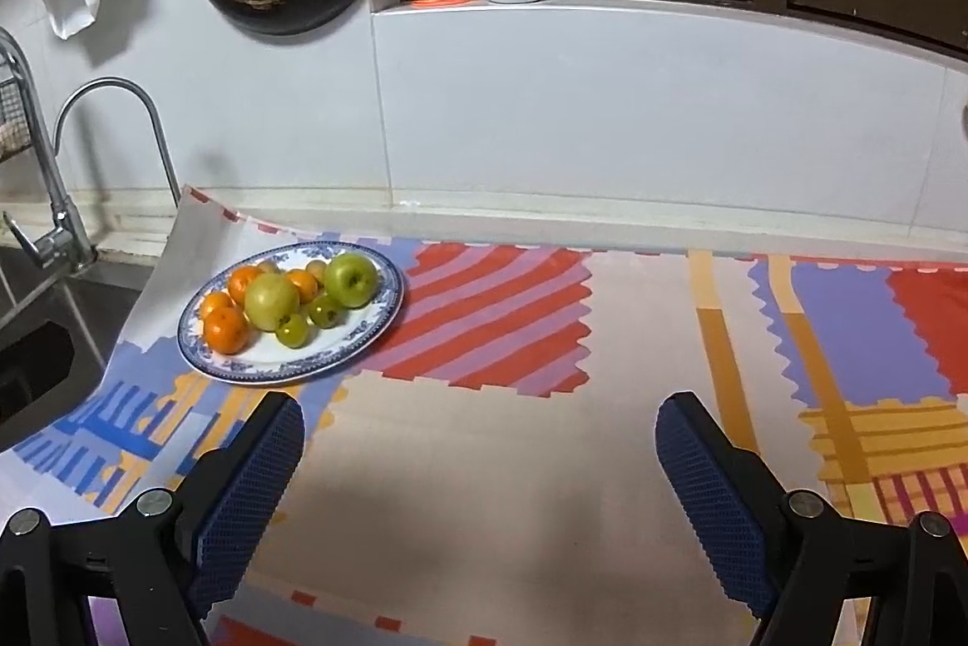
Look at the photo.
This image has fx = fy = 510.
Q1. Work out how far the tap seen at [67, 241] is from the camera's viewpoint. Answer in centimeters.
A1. approximately 55.9 centimeters

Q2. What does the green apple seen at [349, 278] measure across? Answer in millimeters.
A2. approximately 48 millimeters

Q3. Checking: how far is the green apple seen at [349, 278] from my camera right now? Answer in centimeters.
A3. approximately 43.9 centimeters

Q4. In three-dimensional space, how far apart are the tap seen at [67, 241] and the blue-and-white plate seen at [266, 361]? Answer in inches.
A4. approximately 18.0 inches

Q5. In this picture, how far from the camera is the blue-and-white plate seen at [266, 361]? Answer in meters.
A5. approximately 0.394 meters

